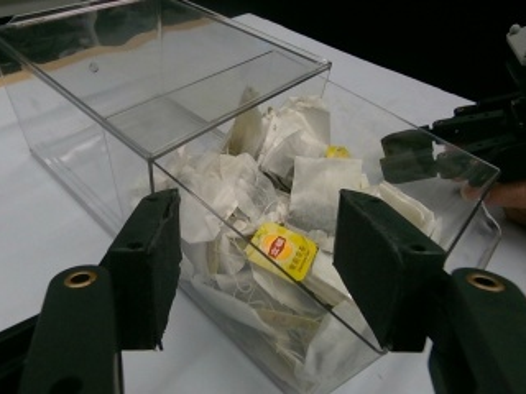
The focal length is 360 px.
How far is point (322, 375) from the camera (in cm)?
16.2
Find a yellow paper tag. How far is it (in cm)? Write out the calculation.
Location: (290, 250)
Edge pixels: (253, 236), (309, 264)
Span in the image = √((309 - 253)² + (264 - 236)²) = 63 px
Physical span ≈ 3.2 cm
Distance = focal length · physical span / span in the image = 360 · 3.2 / 63 = 18.3 cm
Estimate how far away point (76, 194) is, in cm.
27.6
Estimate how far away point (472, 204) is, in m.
0.20
